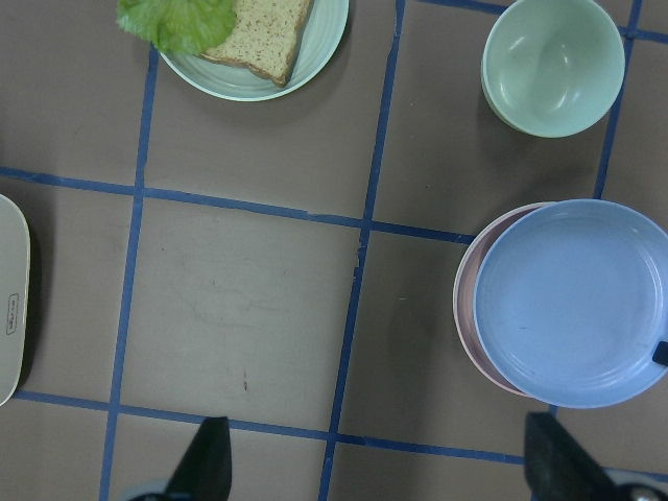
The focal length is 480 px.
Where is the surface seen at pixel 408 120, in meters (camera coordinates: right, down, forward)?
(0.076, -0.139, 0.511)

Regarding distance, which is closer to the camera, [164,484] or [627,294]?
[627,294]

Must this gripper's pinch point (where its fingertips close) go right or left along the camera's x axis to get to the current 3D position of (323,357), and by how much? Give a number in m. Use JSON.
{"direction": "left", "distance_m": 0.028}

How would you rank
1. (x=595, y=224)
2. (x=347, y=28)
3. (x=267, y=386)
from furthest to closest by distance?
(x=267, y=386)
(x=347, y=28)
(x=595, y=224)

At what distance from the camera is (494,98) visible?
0.466m

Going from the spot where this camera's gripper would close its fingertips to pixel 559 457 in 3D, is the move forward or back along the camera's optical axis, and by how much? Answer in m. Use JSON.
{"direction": "back", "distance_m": 0.038}

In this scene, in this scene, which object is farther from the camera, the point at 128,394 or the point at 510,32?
the point at 128,394

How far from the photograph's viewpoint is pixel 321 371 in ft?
1.750

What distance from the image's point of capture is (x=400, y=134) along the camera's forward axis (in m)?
0.512

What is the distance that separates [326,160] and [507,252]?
0.676 ft

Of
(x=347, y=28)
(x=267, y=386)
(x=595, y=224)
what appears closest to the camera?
(x=595, y=224)

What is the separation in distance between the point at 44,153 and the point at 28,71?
84 millimetres

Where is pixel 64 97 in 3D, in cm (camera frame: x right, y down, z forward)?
(-28.1, -16.0, 49.8)

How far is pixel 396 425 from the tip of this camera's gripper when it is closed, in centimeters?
40.9

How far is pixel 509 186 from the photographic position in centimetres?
52.0

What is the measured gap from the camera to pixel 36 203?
50.8cm

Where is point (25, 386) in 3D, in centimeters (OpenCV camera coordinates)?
(-34.0, 14.7, 52.7)

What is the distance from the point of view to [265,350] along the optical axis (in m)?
0.530

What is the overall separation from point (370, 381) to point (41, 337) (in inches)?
14.17

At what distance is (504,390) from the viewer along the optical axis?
54.2 centimetres

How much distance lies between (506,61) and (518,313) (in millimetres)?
257

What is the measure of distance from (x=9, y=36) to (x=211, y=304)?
1.123 ft

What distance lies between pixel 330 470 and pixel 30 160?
0.464 m

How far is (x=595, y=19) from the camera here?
46.0 cm

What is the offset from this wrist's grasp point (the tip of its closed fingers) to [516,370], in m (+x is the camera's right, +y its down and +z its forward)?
(0.162, 0.057, 0.311)

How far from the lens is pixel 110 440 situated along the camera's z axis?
21.08 inches

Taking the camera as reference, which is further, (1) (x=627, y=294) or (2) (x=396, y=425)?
(2) (x=396, y=425)
